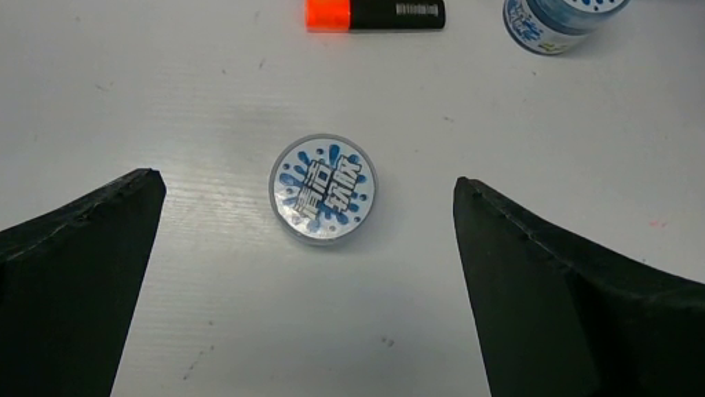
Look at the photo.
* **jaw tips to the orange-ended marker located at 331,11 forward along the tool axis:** 23 centimetres.
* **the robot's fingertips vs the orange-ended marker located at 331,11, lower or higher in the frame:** Lower.
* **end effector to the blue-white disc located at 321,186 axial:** 9 centimetres.
